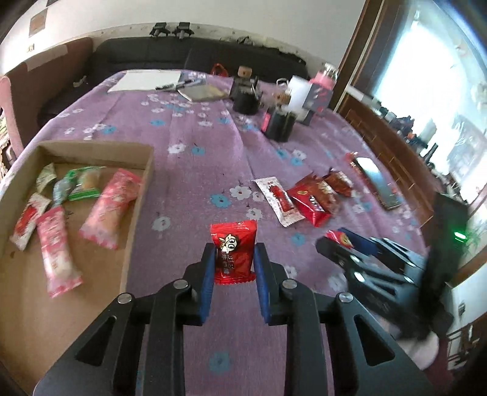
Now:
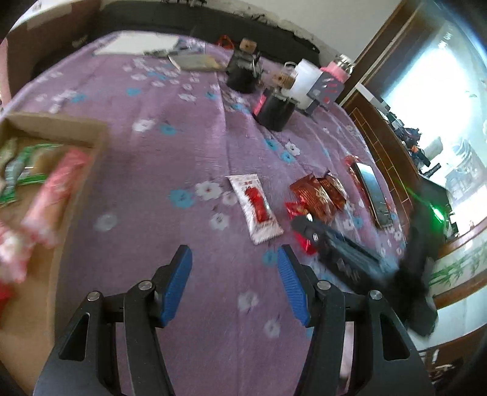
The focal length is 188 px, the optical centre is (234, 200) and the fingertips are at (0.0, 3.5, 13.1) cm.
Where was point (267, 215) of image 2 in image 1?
[289, 205]
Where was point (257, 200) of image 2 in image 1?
[279, 195]
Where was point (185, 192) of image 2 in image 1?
[222, 196]
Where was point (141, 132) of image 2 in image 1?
[176, 154]
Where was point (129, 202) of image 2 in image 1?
[178, 207]
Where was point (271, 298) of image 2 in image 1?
[305, 270]
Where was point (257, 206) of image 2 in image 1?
[280, 199]
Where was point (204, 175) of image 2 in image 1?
[235, 181]
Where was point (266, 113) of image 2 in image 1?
[272, 129]
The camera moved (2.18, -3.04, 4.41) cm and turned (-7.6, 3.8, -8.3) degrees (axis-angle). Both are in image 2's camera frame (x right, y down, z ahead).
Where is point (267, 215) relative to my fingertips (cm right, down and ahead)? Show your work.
Same point in image 1: (289, 205)
Lens distortion: small
Without the rotation = (289, 205) rotated by (7.6, -3.8, 8.3) degrees = (276, 187)
Parallax in y = 187 - 215 = -28 px
Pixels from centre = 187 - 200 = -13 px
Depth = (focal length × move down - pixels from centre × move ahead) / parallax = (188 × (-3.04) - (-13) × 4.41) / (-28) = (-571.52 - (-57.33)) / (-28) = -514.19 / (-28) = 18.4 cm
Right of the camera = (x - centre x) × depth / focal length = (267 - 234) × 18.4 / 188 = 3.2 cm
Down from the camera = (y - centre y) × depth / focal length = (215 - 200) × 18.4 / 188 = 1.5 cm
From the fingertips = (right, down, depth) - fingertips = (3.2, 1.5, 18.4) - (0.0, 3.5, 13.1) = (3.2, -2.0, 5.3) cm
Between the fingers? no
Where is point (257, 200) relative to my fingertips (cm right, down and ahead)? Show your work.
Same point in image 1: (279, 195)
Lens distortion: small
Without the rotation = (279, 195) rotated by (7.6, -3.8, 8.3) degrees = (268, 176)
Parallax in y = 176 - 200 = -24 px
Pixels from centre = 176 - 200 = -24 px
Depth = (focal length × move down - pixels from centre × move ahead) / parallax = (188 × (-3.04) - (-24) × 4.41) / (-24) = (-571.52 - (-105.84)) / (-24) = -465.68 / (-24) = 19.4 cm
Right of the camera = (x - centre x) × depth / focal length = (257 - 234) × 19.4 / 188 = 2.4 cm
Down from the camera = (y - centre y) × depth / focal length = (200 - 200) × 19.4 / 188 = 0.0 cm
From the fingertips = (right, down, depth) - fingertips = (2.4, 0.0, 19.4) - (0.0, 3.5, 13.1) = (2.4, -3.5, 6.3) cm
Between the fingers? no
